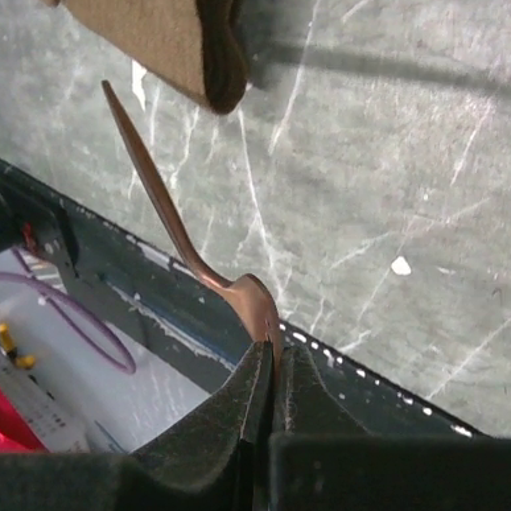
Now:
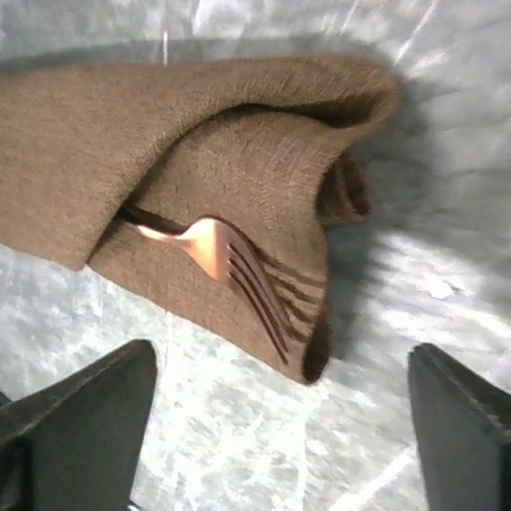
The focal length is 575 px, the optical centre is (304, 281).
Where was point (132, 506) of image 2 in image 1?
[139, 242]
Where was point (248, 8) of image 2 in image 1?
out of view
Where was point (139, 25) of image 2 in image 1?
out of view
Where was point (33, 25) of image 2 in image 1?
out of view
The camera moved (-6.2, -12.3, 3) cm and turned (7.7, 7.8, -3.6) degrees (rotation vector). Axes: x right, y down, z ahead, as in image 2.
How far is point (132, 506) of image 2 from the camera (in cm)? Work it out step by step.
Same point in image 1: (139, 242)
Lens distortion: small
Corrected for the turn = (139, 242) rotated by (-7.7, -7.8, 3.6) degrees = (51, 306)
Shift in y = 306 − 506 = -200 px
Pixels from centre = 306 − 281 = 25 px
Depth = (focal length × move down − pixels from centre × move ahead) ÷ shift = (575 × (-12.3) − 25 × 3) ÷ (-200) = (-7072.5 − 75) ÷ (-200) = -7147.5 ÷ (-200) = 35.7 cm
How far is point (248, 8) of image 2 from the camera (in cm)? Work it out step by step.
Same point in image 1: out of view, so can't triangulate
Depth ≈ 17.4 cm
